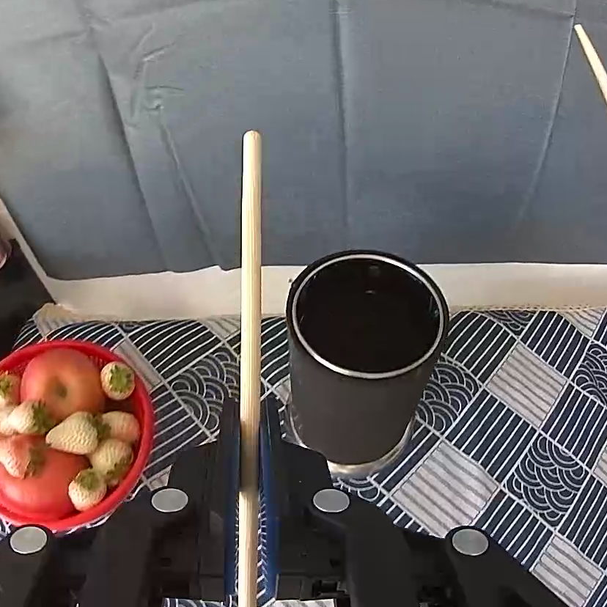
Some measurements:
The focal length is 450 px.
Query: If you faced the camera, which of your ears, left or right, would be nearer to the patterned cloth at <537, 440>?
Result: Left.
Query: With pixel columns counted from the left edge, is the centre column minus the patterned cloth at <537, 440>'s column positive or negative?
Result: Negative.
